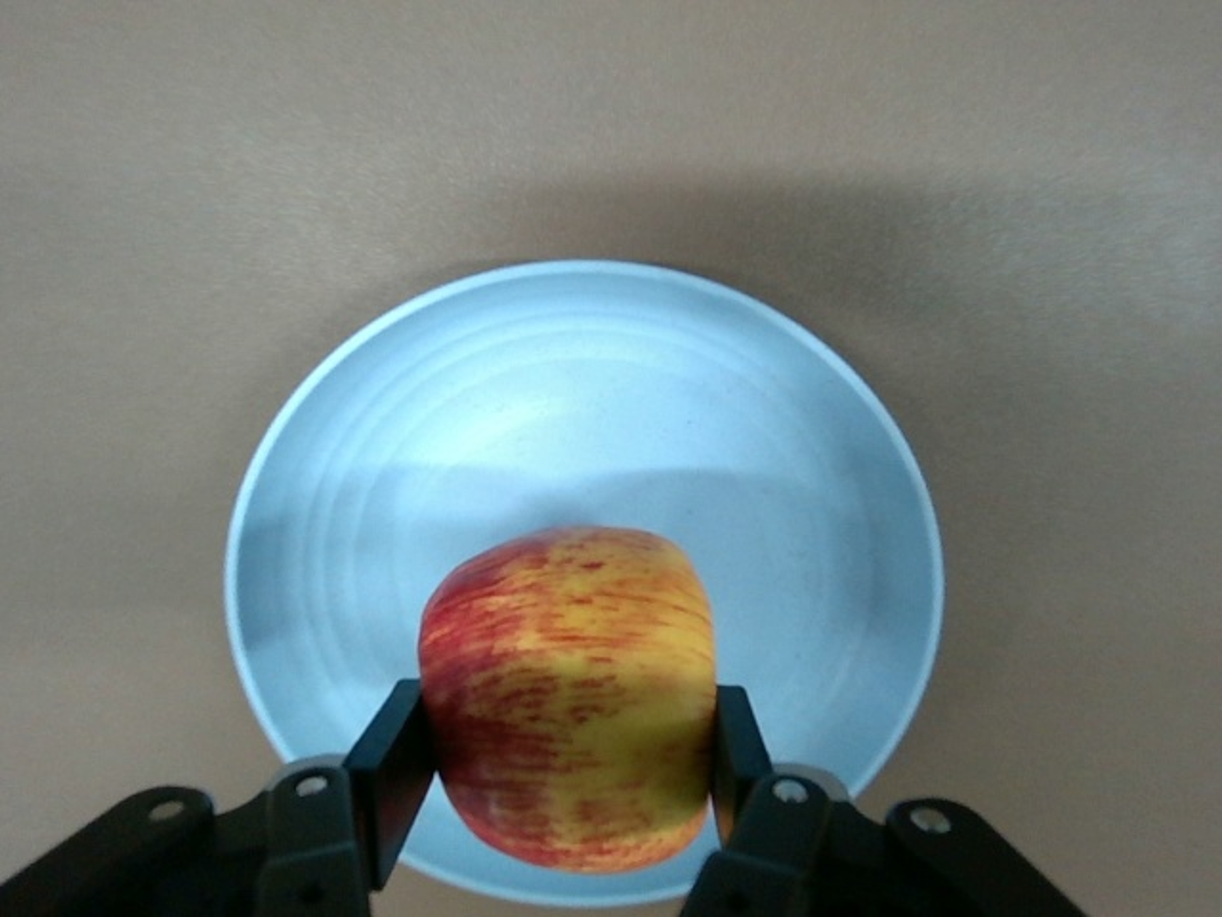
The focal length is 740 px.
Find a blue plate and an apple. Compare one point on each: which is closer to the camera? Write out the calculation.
Blue plate: pixel (558, 392), depth ~ 20.2 cm
Apple: pixel (569, 679), depth ~ 12.4 cm
Compare the depths: 12.4 < 20.2
Closer to the camera: apple
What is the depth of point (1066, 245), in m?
0.20
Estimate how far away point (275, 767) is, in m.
0.25
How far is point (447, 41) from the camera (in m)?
0.18
